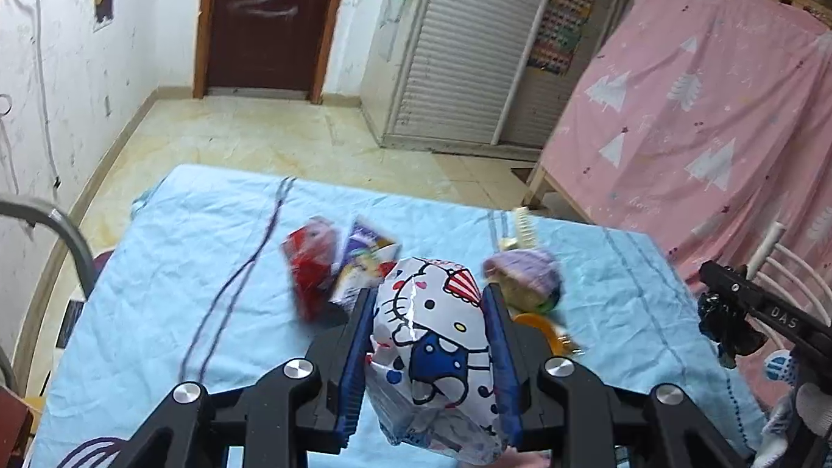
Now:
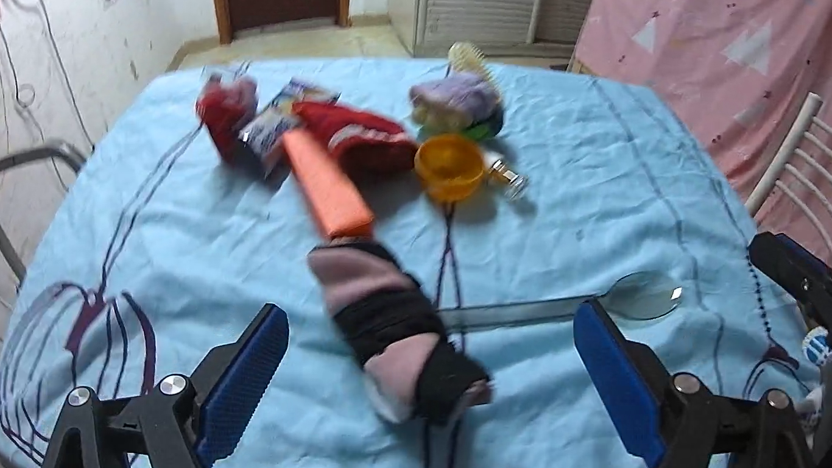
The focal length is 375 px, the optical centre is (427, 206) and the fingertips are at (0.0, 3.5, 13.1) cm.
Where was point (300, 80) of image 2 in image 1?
[362, 220]
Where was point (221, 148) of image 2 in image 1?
[309, 307]
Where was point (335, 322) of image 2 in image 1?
out of view
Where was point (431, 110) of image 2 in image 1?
[508, 284]
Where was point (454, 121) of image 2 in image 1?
[532, 299]
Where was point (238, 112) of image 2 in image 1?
[326, 270]
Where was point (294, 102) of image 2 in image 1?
[379, 261]
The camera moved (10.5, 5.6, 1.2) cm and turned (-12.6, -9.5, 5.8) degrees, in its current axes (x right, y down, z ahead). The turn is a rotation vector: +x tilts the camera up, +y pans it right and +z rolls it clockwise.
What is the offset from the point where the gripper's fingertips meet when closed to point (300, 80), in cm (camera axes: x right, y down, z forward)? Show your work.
In image 1: (362, 220)
Lens distortion: too large to triangulate
Depth by eye ~ 29.3 cm
Right of the camera ~ -10.8 cm
Down from the camera ~ -10.7 cm
From the fingertips = (right, down, depth) - fingertips = (-10.8, -10.7, 29.3) - (0.0, 3.5, 13.1) = (-10.8, -14.2, 16.2) cm
Between the fingers? no
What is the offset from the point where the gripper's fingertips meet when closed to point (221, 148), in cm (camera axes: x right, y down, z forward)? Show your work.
In image 1: (309, 307)
Lens distortion: too large to triangulate
Depth by eye ~ 22.0 cm
Right of the camera ~ -13.7 cm
Down from the camera ~ -3.8 cm
From the fingertips = (right, down, depth) - fingertips = (-13.7, -3.8, 22.0) - (0.0, 3.5, 13.1) = (-13.7, -7.3, 8.9) cm
Between the fingers? no
